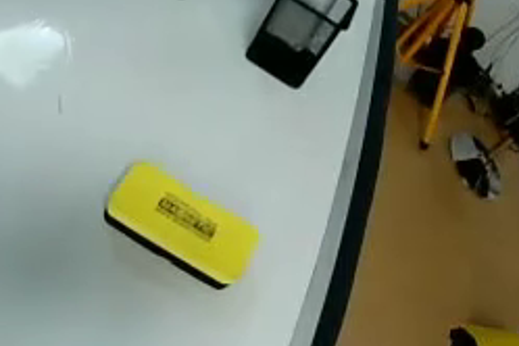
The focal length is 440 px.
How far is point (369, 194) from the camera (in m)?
0.422
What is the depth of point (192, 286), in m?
0.313
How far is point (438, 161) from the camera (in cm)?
176.0
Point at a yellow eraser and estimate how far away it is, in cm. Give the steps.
Location: (153, 207)
Endpoints: (118, 187), (247, 264)
Span in the image = √((247 - 118)² + (264 - 187)²) = 150 px
True span ≈ 10.8 cm
Depth = focal length · true span / span in the image = 440 · 10.8 / 150 = 31.7 cm
